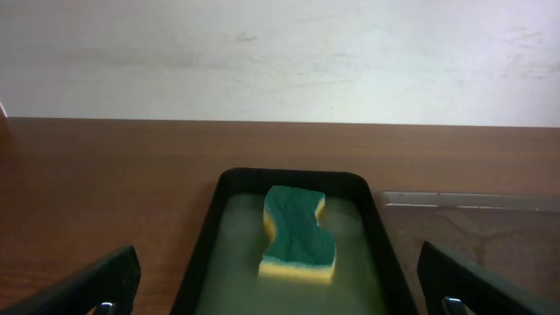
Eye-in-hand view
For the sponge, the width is 75 mm.
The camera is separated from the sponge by 275 mm.
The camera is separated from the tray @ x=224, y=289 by 263 mm.
